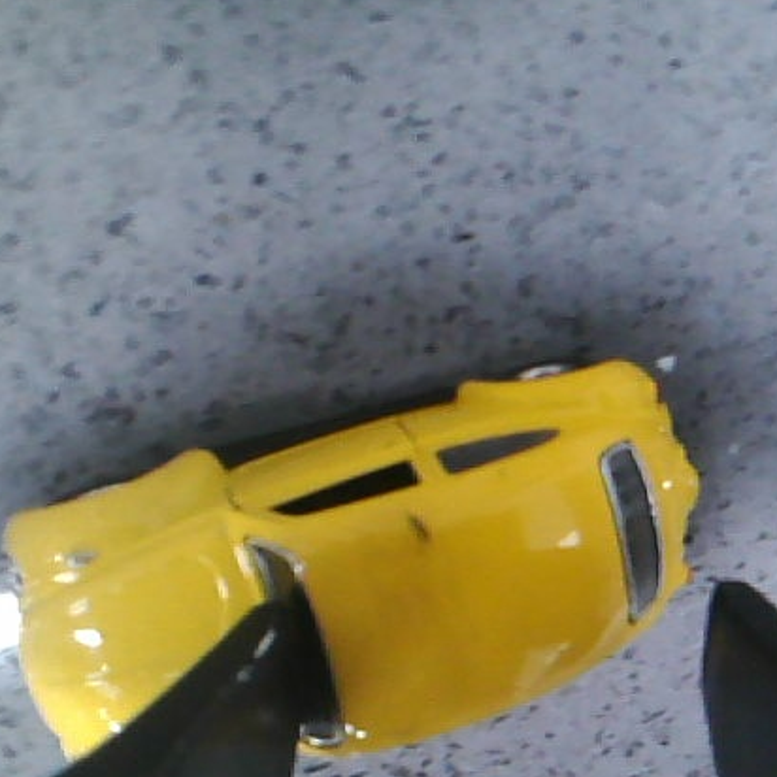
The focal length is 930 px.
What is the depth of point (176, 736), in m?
0.082
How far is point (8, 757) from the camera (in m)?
0.144
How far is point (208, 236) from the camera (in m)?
0.142
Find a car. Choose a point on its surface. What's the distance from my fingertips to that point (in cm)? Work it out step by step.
Where the fingertips would meet: pixel (517, 665), depth ≈ 11.7 cm
Car: pixel (468, 549), depth ≈ 11.7 cm
Ahead = object depth − fingertip depth = 11.7 − 11.7 = 0.0 cm
Right of the fingertips ≈ -0.6 cm
Down from the fingertips ≈ -1.4 cm
Total distance = √(ahead² + right² + down²) = √(0.0² + (-0.6)² + (-1.4)²) = 1.5 cm
